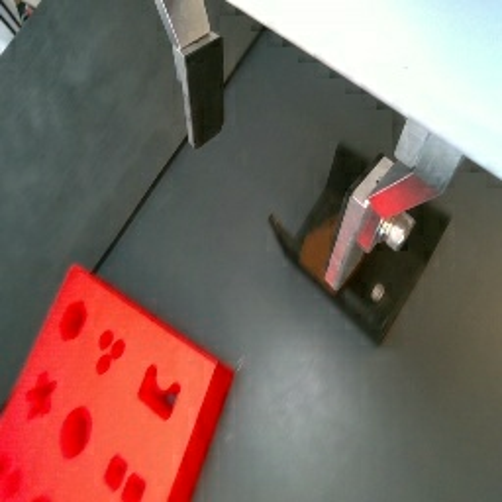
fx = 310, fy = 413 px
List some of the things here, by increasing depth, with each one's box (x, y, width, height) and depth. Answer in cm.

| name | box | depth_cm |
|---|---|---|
| black metal bracket | [271, 147, 178, 196] | 29.6 |
| silver bolt | [371, 282, 13, 20] | 29.6 |
| red shape sorting board | [0, 267, 233, 235] | 31.5 |

